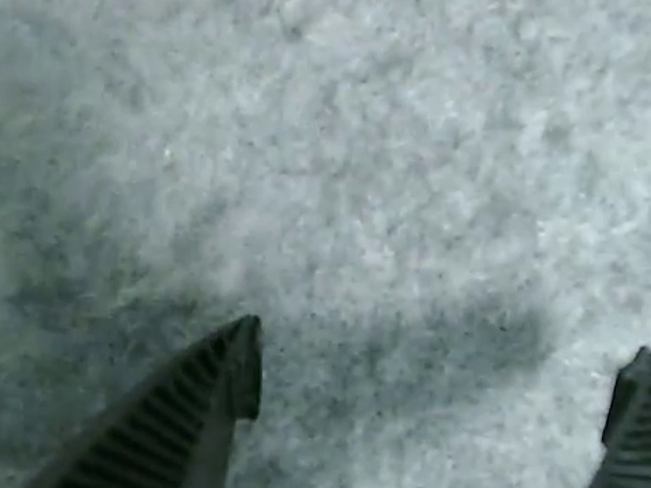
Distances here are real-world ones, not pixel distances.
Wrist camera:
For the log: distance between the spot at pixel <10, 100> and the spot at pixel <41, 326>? 5.6cm.
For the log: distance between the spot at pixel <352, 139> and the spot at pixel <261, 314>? 4.6cm.
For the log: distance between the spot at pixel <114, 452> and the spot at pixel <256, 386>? 3.5cm.
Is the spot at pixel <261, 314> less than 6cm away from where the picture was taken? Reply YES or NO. NO.
